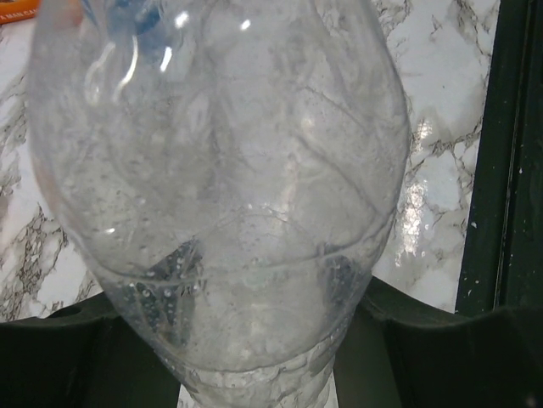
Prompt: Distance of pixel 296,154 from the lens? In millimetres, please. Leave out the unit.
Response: 318

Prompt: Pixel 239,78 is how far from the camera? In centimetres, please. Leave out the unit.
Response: 35.0

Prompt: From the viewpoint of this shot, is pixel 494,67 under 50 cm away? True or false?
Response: True

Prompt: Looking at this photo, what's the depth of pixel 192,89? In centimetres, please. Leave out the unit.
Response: 35.1

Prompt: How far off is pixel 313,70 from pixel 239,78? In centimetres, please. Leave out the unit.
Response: 7.8

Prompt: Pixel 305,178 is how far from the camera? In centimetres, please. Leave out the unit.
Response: 31.0

